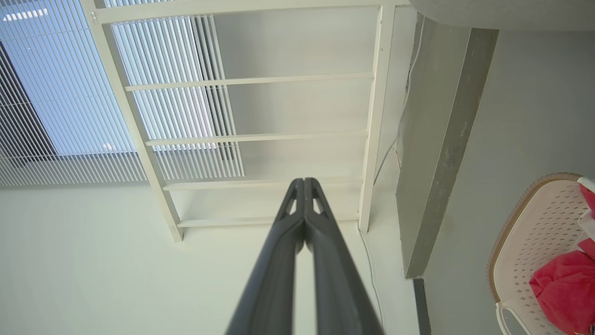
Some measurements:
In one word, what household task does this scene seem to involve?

Laundry

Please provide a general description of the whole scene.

The view appears turned on its side and shows a pale room with a white ladder-like frame in front of a wall and a window with slatted blinds. A perforated, light-coloured basket containing bright pinkish-red fabric is partly visible at the right edge. Dark gripper fingers extend into the centre from the bottom of the image.

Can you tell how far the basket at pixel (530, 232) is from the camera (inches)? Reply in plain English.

Relative to the camera, the basket at pixel (530, 232) sits at a depth of 14.8 in.

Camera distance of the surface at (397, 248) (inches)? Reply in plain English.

Looking through the camera, the surface at (397, 248) is about 39.3 in away.

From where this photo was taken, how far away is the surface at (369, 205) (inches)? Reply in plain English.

By my estimate, the surface at (369, 205) is 37.4 in from the camera.

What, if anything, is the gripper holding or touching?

The gripper does not appear to be holding or touching any object.

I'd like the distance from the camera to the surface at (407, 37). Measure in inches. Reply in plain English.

Looking through the camera, the surface at (407, 37) is about 32.8 in away.

